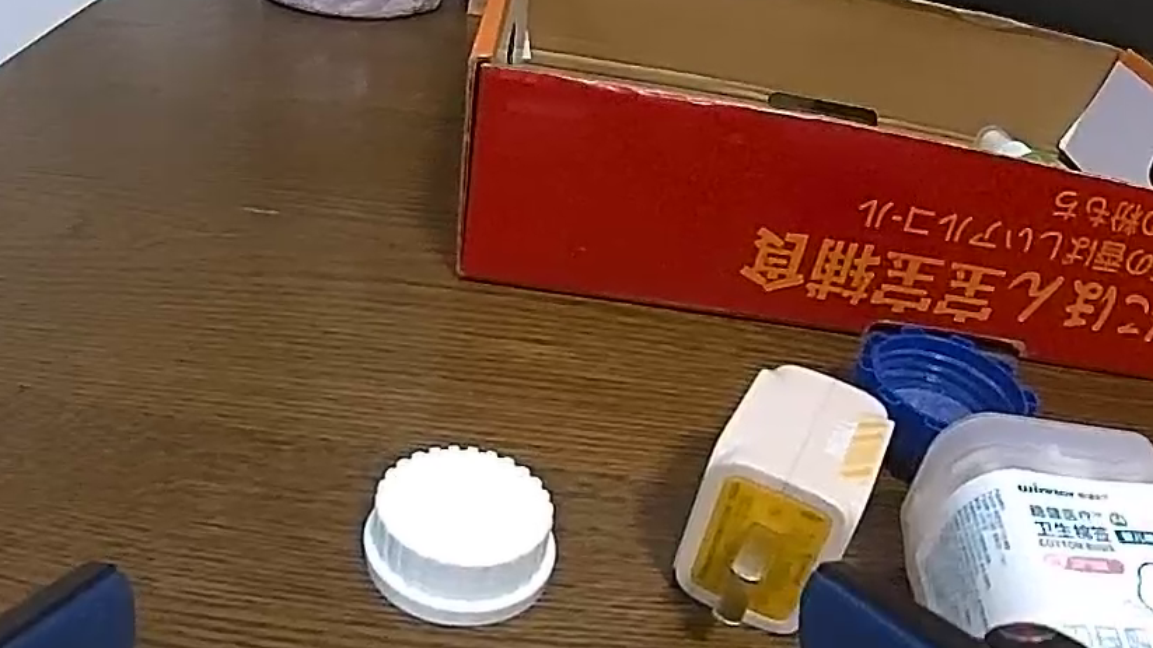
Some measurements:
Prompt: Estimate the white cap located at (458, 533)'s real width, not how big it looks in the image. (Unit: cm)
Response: approx. 3.9 cm

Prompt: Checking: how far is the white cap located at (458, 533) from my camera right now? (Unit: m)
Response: approx. 0.206 m

